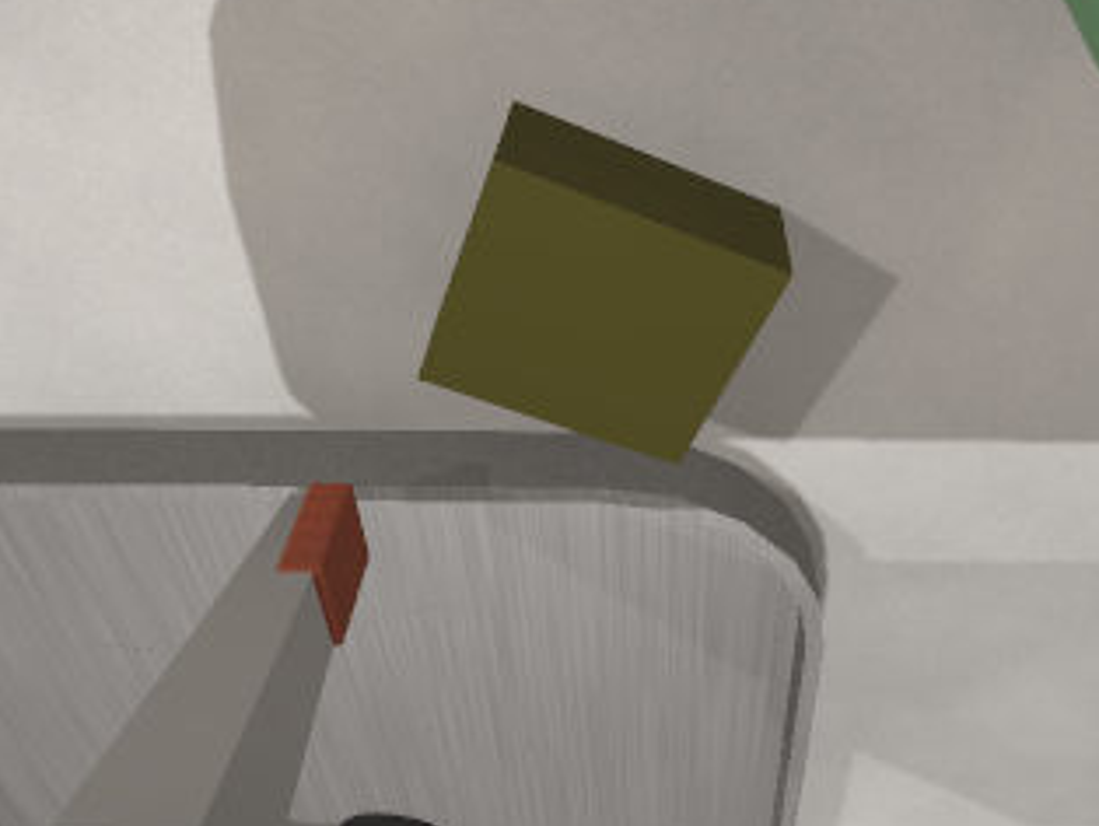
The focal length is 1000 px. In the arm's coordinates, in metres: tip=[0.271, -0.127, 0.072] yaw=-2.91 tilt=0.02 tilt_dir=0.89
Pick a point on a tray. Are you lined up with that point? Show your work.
Tray: at (439, 666)
Spot straight below the gripper: (789, 416)
Gap right in the image ~ -0.053 m
Gap up in the image ~ -0.052 m
Image right, in the arm's axes = (cos(yaw), sin(yaw)) = (cos(-2.91), sin(-2.91)) = (-0.973, -0.230)
Image up, in the arm's axes = (-sin(yaw), cos(yaw)) = (0.230, -0.973)
Move = gap right * image right + gap up * image up = -0.053 * (-0.973, -0.230) + (-0.052) * (0.230, -0.973) = (0.040, 0.063) m
New position = tip + move = (0.271, -0.127) + (0.040, 0.063) = (0.311, -0.064) m
Length of the move = sqrt(0.040**2 + 0.063**2) = 0.075 m
Lined up (within 0.02 m)? 0.075 >= 0.02, so no
